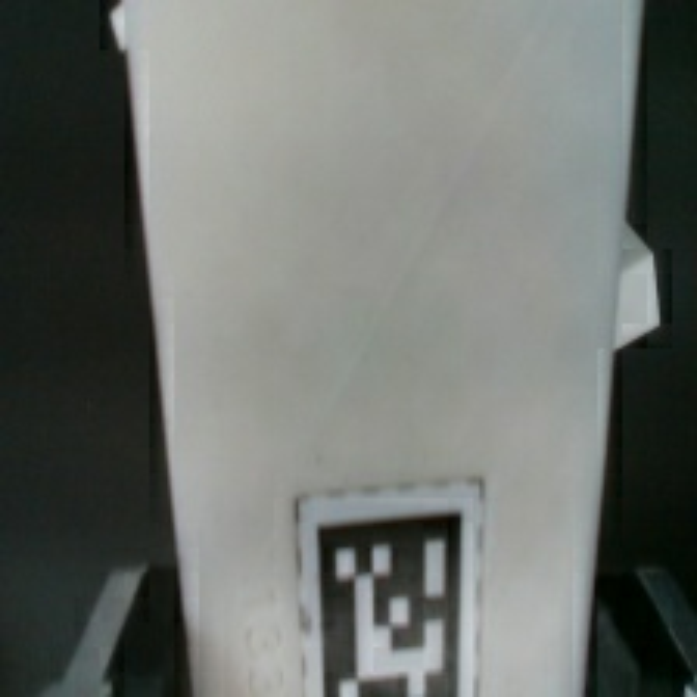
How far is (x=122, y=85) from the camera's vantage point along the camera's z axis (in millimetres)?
223

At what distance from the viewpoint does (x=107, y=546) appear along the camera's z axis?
0.29m

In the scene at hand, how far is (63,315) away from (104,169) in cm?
5.2

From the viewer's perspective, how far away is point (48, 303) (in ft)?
0.82

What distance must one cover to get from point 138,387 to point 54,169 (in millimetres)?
71

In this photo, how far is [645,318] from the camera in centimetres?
21.3

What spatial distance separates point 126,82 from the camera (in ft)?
0.73

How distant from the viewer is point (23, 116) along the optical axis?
8.95 inches

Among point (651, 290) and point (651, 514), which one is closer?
point (651, 290)

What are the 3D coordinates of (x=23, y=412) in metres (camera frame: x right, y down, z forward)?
(-0.178, 0.021, 0.266)

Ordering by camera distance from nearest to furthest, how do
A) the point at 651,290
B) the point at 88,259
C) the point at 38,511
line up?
the point at 651,290 < the point at 88,259 < the point at 38,511

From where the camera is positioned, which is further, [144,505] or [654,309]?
[144,505]

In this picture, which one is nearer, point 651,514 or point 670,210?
point 670,210

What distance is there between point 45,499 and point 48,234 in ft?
0.30

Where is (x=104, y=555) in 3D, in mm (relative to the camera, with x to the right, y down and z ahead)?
(-146, 70, 289)

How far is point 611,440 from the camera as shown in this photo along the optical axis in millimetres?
263

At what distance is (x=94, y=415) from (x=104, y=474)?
21mm

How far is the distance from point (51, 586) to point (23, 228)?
0.13 meters

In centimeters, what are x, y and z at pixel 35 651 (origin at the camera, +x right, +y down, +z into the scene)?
(-20.0, 10.9, 30.9)

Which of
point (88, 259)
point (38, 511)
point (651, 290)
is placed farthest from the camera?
point (38, 511)

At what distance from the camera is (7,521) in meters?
0.28

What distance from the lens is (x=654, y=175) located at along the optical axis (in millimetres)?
229

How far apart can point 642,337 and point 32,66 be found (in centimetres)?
29.9
